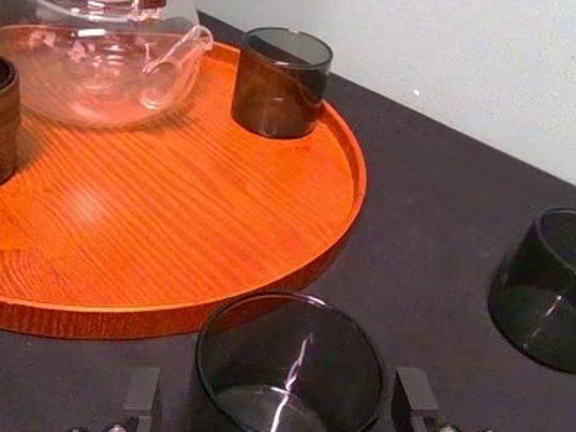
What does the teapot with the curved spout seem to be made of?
It seems to be made of clear glass.

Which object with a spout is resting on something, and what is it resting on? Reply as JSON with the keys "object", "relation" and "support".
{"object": "teapot", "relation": "on", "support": "tray"}

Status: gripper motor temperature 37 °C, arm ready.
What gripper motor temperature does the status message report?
The gripper motor temperature is reported as 37 °C.

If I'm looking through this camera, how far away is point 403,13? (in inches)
19.7 inches

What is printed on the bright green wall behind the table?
The wall is whitish, not green.

